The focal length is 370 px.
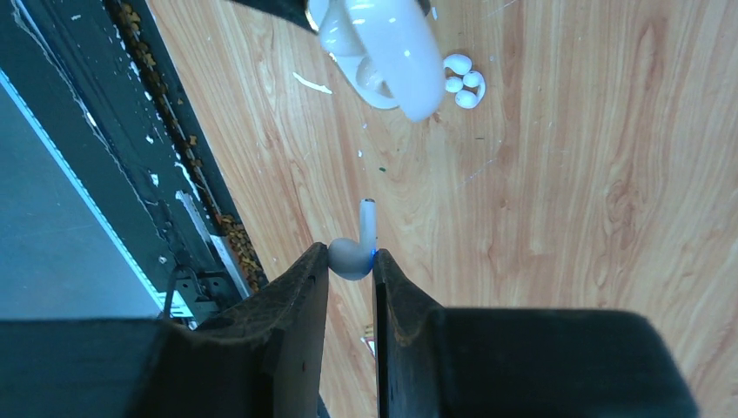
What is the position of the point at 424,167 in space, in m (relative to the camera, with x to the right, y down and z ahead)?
(0.053, -0.035, 0.336)

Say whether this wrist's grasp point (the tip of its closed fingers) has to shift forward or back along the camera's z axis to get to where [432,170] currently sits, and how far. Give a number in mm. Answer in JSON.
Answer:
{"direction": "forward", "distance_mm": 187}

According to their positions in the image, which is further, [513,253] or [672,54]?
[513,253]

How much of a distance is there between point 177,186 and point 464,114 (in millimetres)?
283

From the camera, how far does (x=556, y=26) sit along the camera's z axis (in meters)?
0.263

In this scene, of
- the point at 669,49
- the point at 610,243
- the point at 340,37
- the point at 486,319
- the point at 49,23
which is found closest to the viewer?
the point at 486,319

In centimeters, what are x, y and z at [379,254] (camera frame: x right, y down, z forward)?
(0.5, 1.7, 13.3)

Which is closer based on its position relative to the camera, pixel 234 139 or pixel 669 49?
pixel 669 49

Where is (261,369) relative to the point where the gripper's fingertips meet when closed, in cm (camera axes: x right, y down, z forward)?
(-1.1, 0.8, -8.9)

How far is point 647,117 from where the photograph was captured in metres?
0.293

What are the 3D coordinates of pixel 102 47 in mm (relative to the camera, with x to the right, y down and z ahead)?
(-215, -130, 302)

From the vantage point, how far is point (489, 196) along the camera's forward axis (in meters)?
0.347

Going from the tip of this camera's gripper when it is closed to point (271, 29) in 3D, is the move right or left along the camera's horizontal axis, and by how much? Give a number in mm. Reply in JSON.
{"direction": "left", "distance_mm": 65}

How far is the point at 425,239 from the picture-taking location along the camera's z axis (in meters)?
0.382

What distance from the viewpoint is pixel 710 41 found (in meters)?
0.260

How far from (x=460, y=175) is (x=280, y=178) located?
0.551 ft

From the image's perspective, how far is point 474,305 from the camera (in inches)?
16.86

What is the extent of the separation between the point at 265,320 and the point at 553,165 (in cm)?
31.4

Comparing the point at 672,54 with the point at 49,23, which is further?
the point at 49,23

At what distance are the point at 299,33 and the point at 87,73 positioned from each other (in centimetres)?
19.1

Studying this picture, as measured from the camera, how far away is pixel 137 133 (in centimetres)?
34.4

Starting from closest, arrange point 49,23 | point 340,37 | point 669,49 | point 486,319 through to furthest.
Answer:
point 486,319
point 340,37
point 669,49
point 49,23

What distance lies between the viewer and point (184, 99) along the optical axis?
1.125 ft

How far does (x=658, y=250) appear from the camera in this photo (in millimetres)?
362

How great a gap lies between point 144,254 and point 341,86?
30.6 centimetres

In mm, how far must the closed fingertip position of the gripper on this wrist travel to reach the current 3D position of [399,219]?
225

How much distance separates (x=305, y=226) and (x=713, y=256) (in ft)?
1.319
